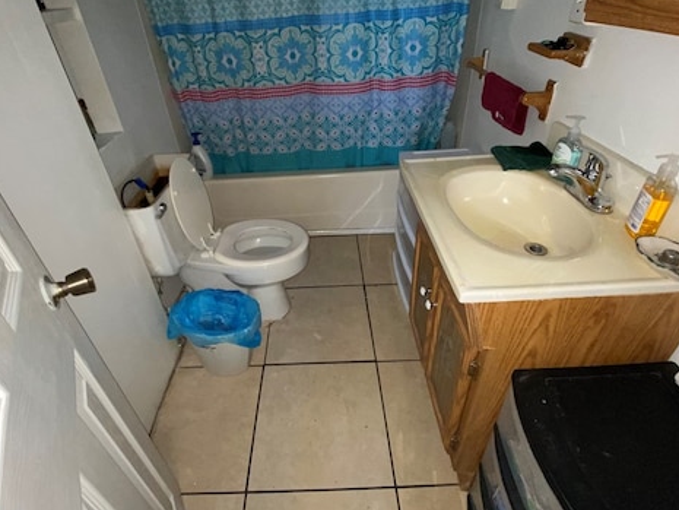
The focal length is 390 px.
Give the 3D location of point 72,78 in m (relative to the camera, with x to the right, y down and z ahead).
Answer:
(-1.00, -0.66, 1.43)

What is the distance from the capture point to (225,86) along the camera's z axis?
2.08 metres

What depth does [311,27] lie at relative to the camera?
1922 mm

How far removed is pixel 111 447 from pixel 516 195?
4.23 ft

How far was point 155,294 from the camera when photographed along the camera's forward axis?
1.60 metres

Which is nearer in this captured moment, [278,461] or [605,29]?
[605,29]

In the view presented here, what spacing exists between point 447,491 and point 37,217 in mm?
1464

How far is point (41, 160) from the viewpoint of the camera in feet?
3.22

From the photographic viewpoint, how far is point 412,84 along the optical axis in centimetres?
209

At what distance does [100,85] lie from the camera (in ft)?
4.86

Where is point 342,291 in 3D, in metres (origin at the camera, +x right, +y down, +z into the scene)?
(0.01, 0.19, 2.14)

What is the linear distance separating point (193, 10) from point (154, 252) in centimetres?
122

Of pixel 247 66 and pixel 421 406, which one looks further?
pixel 247 66

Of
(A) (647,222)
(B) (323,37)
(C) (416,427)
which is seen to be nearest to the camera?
(A) (647,222)

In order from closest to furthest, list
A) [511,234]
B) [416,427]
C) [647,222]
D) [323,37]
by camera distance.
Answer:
[647,222]
[511,234]
[416,427]
[323,37]

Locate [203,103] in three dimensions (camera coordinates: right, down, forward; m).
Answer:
(-0.75, -0.84, 2.12)

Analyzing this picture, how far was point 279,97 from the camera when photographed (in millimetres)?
2124

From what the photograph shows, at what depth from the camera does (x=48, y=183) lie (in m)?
1.00

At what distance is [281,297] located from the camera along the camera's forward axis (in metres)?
1.95

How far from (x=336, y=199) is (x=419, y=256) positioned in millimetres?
1139

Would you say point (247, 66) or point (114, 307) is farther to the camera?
point (247, 66)

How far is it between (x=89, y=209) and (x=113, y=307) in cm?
33

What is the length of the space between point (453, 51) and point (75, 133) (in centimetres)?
176
